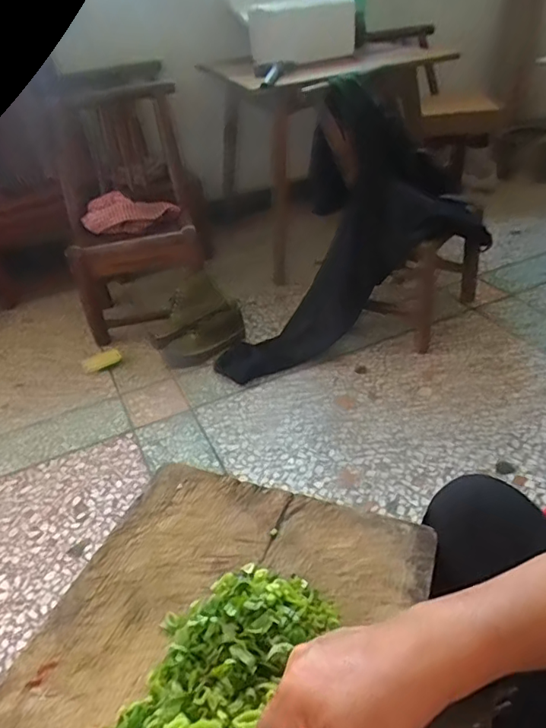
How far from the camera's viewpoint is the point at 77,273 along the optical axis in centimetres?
143.7

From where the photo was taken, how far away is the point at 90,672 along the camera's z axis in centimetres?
45.4

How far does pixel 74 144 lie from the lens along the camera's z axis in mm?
1574

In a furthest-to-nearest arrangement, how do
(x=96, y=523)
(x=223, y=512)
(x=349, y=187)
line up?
(x=349, y=187), (x=96, y=523), (x=223, y=512)

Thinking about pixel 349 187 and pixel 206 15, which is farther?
pixel 206 15

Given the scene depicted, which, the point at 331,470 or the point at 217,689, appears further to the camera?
the point at 331,470

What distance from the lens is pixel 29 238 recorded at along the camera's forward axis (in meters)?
1.720

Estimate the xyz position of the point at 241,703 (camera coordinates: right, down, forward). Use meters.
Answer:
(-0.024, 0.261, 0.410)

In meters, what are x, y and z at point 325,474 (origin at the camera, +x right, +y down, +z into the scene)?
(0.109, 0.232, 1.115)

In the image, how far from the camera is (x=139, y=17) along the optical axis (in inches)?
64.86

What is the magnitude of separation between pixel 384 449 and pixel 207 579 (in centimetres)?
69.0

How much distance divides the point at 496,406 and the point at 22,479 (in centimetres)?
106.9

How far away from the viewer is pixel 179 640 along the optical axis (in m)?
0.451

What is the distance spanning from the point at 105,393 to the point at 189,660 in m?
1.026

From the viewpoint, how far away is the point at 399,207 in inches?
47.07

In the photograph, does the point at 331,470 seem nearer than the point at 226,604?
No

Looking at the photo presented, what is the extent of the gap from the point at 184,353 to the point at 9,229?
77.4cm

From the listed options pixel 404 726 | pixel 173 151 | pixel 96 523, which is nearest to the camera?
pixel 404 726

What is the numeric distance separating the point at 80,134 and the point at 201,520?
1.375 metres

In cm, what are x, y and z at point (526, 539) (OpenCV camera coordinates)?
(25.2, 17.4, 53.0)

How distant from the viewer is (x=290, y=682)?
30.4 cm

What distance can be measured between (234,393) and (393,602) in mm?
887

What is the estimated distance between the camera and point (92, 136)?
1.540 meters
